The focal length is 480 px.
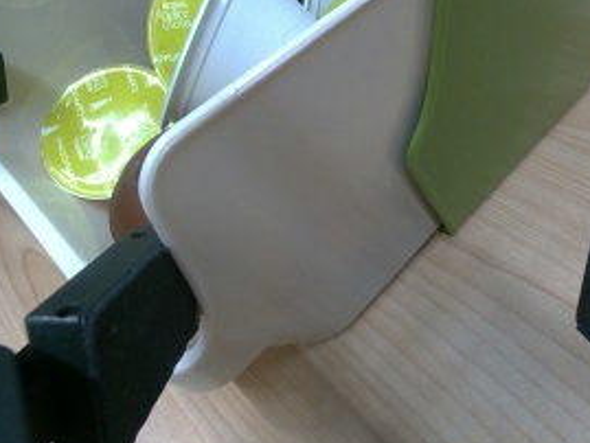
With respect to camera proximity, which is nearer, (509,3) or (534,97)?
(509,3)

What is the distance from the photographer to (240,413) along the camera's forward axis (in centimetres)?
15.9

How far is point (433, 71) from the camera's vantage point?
0.364 feet

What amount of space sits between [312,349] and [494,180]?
0.322ft

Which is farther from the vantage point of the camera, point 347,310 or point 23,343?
point 23,343

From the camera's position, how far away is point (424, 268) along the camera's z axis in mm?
178

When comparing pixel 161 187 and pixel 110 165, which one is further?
pixel 110 165

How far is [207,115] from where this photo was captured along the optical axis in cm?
6.9

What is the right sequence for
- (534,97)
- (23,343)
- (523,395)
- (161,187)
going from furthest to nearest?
(23,343)
(534,97)
(523,395)
(161,187)

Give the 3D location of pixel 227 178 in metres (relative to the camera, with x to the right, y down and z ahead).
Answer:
(-0.011, -0.007, 0.077)

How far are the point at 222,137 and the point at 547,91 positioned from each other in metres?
0.16

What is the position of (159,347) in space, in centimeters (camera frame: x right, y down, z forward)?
(-2.1, 2.0, 7.7)

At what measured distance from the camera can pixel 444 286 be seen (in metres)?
0.17

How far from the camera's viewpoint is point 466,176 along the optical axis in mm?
159

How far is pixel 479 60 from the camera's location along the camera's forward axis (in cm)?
12.3

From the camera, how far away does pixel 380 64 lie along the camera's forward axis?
0.09 meters

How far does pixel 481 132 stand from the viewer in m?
0.15

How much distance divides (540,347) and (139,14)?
194mm

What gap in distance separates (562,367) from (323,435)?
80 mm

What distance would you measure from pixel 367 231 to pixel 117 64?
126 millimetres

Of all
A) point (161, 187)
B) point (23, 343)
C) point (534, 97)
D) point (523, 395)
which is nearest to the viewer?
point (161, 187)

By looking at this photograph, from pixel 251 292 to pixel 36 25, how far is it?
140 millimetres

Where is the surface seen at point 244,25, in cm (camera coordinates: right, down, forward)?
(-1.1, -4.5, 11.2)
